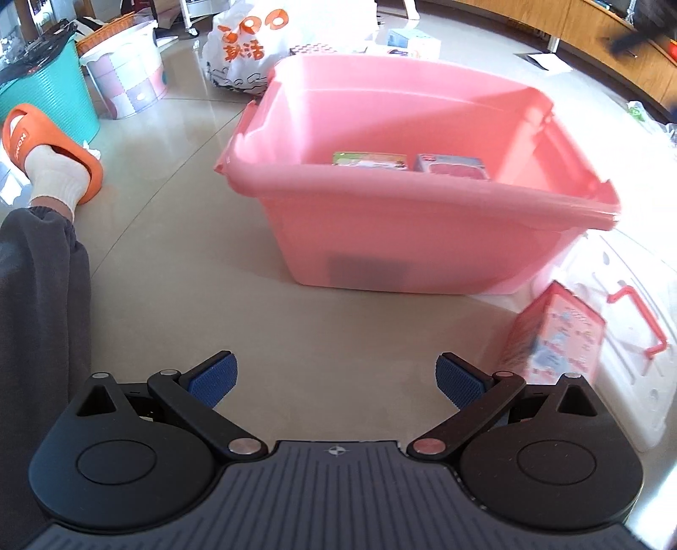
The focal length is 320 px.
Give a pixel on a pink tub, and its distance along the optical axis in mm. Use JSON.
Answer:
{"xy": [423, 237], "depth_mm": 199}

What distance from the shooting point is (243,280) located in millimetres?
297

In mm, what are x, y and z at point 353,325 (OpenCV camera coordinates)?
(15, 41, 274)

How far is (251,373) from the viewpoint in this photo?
253 millimetres

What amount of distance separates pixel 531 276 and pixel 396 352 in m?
0.141

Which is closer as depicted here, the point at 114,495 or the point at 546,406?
the point at 114,495

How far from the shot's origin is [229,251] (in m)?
0.314

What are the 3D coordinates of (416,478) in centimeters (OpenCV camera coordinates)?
(1.5, 3.8, 5.0)

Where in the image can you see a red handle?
[647,316]

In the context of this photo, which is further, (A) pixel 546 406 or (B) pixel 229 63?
(B) pixel 229 63

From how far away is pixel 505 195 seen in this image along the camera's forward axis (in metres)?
0.142

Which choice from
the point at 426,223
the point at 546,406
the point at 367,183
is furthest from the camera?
the point at 426,223

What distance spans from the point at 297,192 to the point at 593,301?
330 millimetres

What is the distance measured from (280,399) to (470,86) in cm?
33.6

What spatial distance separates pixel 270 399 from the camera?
0.796 ft

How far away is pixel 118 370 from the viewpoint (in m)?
0.250

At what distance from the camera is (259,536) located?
3.6 cm

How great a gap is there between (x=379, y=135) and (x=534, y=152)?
0.162 meters

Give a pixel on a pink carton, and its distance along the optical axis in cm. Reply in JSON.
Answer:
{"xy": [554, 339], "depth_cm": 19.2}

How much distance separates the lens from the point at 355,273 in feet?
0.842
